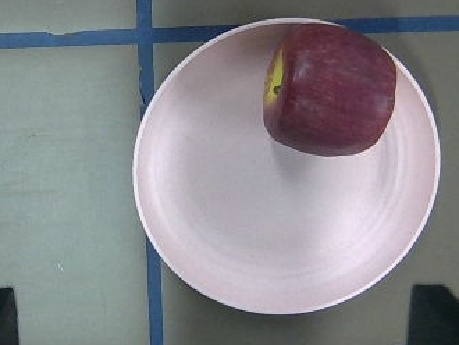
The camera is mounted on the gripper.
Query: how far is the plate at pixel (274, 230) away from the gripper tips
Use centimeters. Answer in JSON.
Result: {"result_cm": 30.2}
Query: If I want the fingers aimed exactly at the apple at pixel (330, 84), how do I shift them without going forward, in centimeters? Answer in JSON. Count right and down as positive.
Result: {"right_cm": 7.4, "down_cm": -3.0}
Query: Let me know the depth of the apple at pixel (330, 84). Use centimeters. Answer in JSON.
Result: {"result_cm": 35.4}
